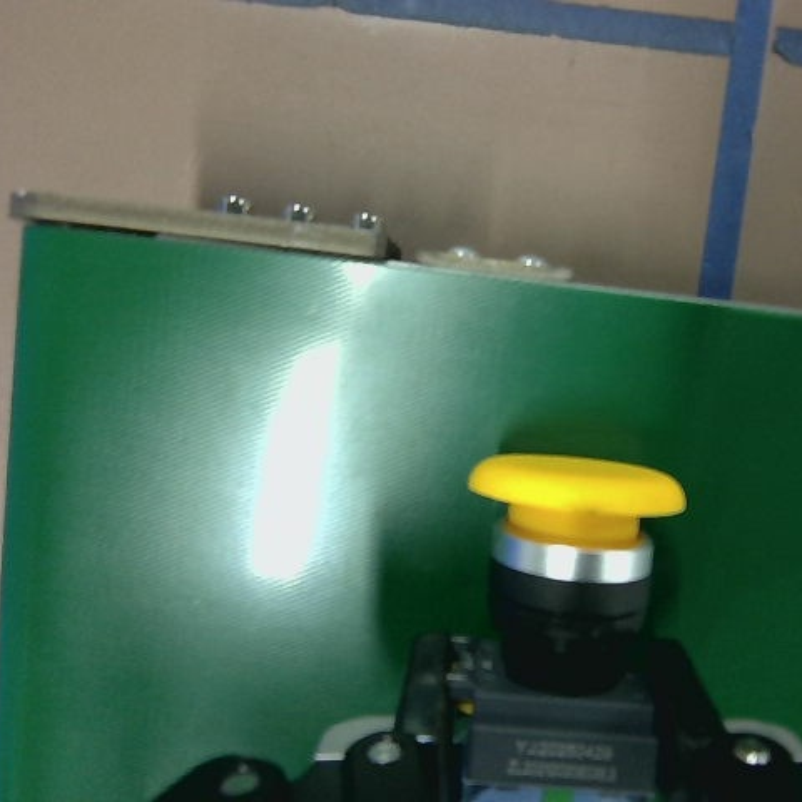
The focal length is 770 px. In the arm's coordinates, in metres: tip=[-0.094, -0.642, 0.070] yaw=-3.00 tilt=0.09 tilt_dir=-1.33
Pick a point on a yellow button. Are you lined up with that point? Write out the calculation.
Yellow button: pixel (585, 502)
Where the gripper would land: (559, 682)
Gap right in the picture ≈ 0.004 m
Gap up in the picture ≈ 0.041 m
Picture right, in the arm's axes = (cos(yaw), sin(yaw)) = (cos(-3.00), sin(-3.00)) = (-0.990, -0.141)
Picture up, in the arm's axes = (-sin(yaw), cos(yaw)) = (0.141, -0.990)
Move = gap right × picture right + gap up × picture up = 0.004 × (-0.990, -0.141) + 0.041 × (0.141, -0.990) = (0.002, -0.041) m
Target = tip + move = (-0.094, -0.642) + (0.002, -0.041) = (-0.092, -0.683) m
Distance to move = √(0.002² + (-0.041)²) = 0.041 m
Lined up (within 0.02 m)? 0.041 ≥ 0.02, so no
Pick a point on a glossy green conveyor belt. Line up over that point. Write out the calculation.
Glossy green conveyor belt: pixel (251, 426)
Where the gripper would land: (559, 682)
Gap right in the picture ≈ -0.065 m
Gap up in the picture ≈ 0.054 m
Picture right, in the arm's axes = (cos(yaw), sin(yaw)) = (cos(-3.00), sin(-3.00)) = (-0.990, -0.141)
Picture up, in the arm's axes = (-sin(yaw), cos(yaw)) = (0.141, -0.990)
Move = gap right × picture right + gap up × picture up = -0.065 × (-0.990, -0.141) + 0.054 × (0.141, -0.990) = (0.072, -0.044) m
Target = tip + move = (-0.094, -0.642) + (0.072, -0.044) = (-0.022, -0.686) m
Distance to move = √(0.072² + (-0.044)²) = 0.084 m
Lined up before the move (within 0.02 m)? 0.084 ≥ 0.02, so no
